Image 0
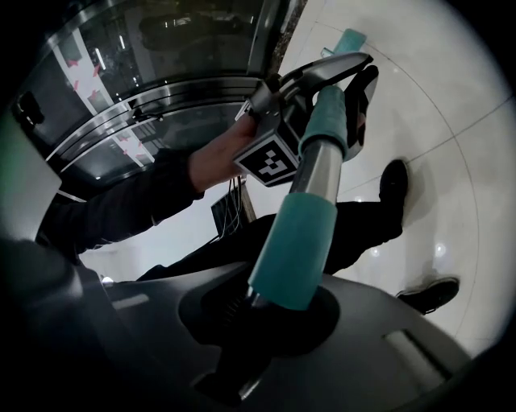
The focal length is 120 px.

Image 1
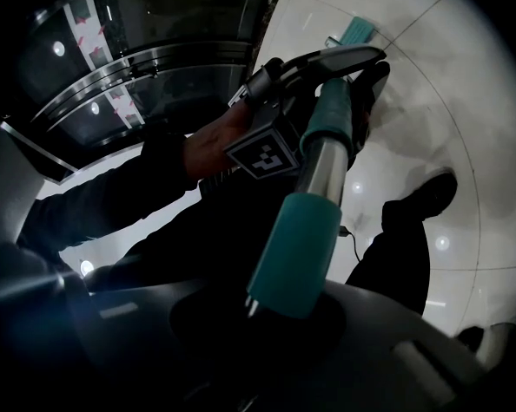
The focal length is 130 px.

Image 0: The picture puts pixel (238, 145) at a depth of 5.1 inches.
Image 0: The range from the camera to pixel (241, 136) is 5.0 inches.
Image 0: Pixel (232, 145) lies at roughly 5.2 inches from the camera.
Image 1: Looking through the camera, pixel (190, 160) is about 6.0 inches away.
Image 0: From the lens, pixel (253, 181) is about 92.7 inches away.
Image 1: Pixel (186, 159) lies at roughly 6.1 inches from the camera.
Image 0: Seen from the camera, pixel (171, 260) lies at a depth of 107.6 inches.
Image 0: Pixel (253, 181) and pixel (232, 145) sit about 88.8 inches from each other.
